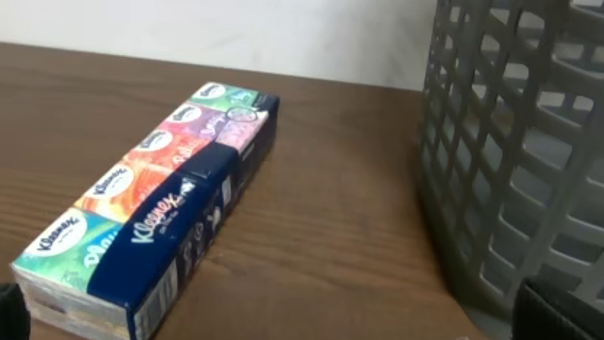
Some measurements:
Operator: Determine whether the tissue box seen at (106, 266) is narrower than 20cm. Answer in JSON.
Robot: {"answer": true}
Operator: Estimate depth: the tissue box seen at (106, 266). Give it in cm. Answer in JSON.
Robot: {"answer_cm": 25.2}
